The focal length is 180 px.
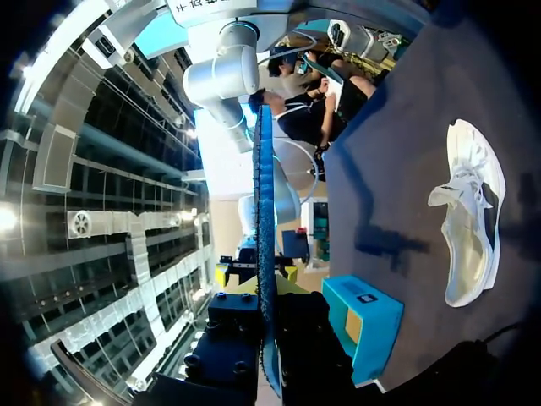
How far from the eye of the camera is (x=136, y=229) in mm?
3655

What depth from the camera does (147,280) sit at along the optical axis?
370.2 cm

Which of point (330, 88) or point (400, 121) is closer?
point (400, 121)

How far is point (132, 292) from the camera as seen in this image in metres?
3.021

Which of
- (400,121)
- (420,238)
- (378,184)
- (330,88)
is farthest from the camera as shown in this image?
(330,88)

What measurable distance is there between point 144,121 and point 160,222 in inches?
123.28

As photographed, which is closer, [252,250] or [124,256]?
[252,250]

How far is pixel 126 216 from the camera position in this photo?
10.994 ft

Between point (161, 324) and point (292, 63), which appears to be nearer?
point (292, 63)

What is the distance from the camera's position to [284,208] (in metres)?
0.506

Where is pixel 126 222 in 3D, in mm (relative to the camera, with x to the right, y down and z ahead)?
(-3476, 384, 3338)

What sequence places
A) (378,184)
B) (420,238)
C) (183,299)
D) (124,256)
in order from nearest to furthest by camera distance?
(420,238), (378,184), (124,256), (183,299)

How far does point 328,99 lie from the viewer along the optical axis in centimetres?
111.1

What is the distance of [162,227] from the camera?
4971 mm

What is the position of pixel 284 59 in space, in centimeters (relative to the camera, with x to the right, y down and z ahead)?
(18.6, -174.9, 158.3)

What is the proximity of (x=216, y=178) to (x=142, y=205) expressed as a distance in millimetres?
3933

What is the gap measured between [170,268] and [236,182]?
170.60 inches

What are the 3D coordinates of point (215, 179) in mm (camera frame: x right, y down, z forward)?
(-620, -322, 2024)

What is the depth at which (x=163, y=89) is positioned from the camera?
156.21 inches

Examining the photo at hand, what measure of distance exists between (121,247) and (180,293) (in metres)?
2.876

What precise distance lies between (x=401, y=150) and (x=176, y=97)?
22.406 feet

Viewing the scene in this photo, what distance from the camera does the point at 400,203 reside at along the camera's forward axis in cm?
39.2

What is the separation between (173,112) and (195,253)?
5084 millimetres
